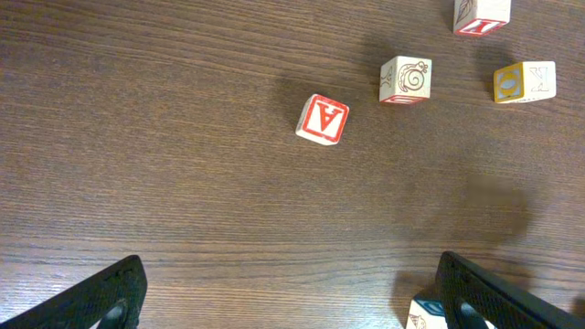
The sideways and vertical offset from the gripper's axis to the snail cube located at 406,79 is 90 mm to the right and 30 mm up.
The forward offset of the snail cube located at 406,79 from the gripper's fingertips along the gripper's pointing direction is 167 mm.
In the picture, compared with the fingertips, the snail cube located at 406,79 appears higher.
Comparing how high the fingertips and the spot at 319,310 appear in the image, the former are higher.
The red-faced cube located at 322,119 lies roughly 147 mm from the fingertips.
